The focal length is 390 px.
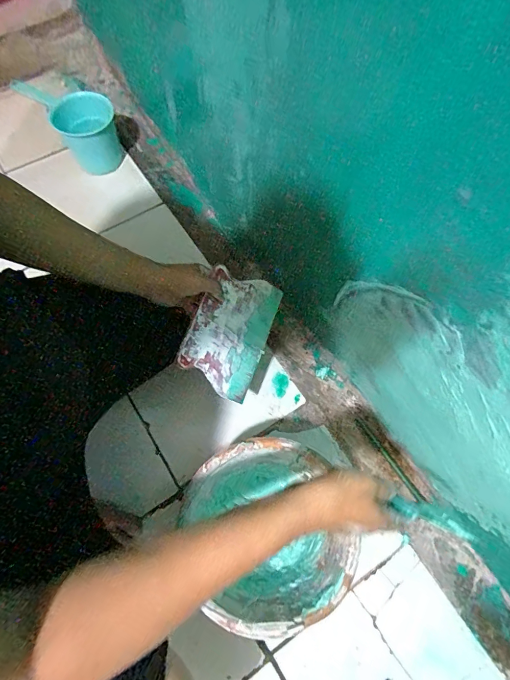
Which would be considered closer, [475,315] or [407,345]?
[475,315]

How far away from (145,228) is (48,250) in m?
0.50

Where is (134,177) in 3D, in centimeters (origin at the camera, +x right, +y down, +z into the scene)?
(-31.7, -42.5, 101.6)

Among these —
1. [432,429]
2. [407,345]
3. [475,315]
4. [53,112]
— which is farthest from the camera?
[53,112]

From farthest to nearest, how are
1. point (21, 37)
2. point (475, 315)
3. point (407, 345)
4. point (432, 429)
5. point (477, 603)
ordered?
point (21, 37)
point (477, 603)
point (432, 429)
point (407, 345)
point (475, 315)

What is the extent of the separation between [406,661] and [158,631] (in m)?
0.56

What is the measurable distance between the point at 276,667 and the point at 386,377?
0.50 m

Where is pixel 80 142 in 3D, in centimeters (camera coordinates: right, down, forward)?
(-44.5, -50.4, 99.1)

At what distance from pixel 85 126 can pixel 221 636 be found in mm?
1142

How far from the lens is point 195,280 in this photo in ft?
1.99

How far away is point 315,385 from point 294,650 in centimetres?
45.1

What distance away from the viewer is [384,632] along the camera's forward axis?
0.65 metres

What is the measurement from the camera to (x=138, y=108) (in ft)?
3.67

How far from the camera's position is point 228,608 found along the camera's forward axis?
0.52 m

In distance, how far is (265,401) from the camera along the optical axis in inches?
31.06

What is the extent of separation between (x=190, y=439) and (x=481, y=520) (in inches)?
20.33

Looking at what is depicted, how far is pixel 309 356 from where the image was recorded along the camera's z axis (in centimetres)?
82.4

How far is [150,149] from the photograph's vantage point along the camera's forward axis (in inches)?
41.28

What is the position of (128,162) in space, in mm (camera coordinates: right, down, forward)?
(-335, -471, 1031)

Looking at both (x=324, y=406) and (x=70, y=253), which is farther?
(x=324, y=406)

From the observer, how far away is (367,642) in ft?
2.10

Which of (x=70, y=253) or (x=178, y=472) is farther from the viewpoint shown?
(x=178, y=472)

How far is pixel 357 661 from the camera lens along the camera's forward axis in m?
0.63
